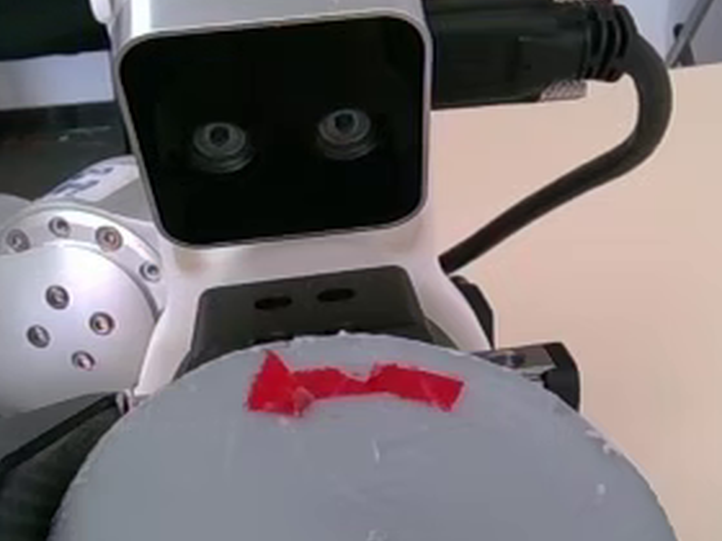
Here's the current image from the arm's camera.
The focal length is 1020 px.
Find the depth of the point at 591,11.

15.1 centimeters

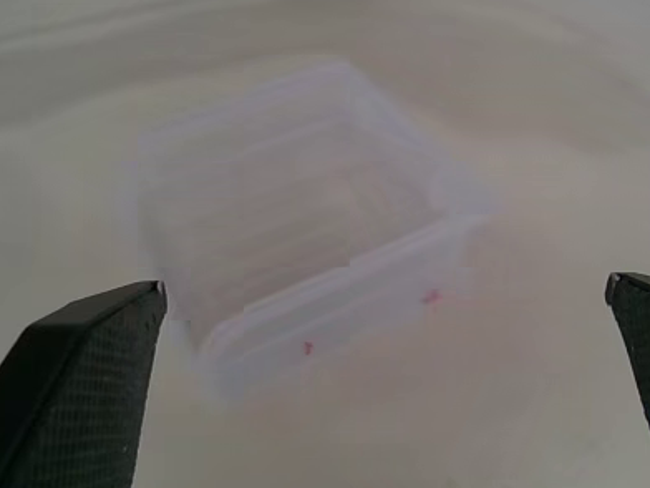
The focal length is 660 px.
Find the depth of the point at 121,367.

8.6 centimeters

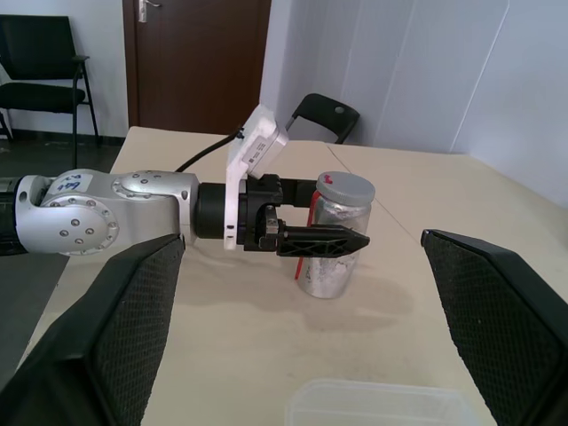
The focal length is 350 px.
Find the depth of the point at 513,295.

6.5 centimeters

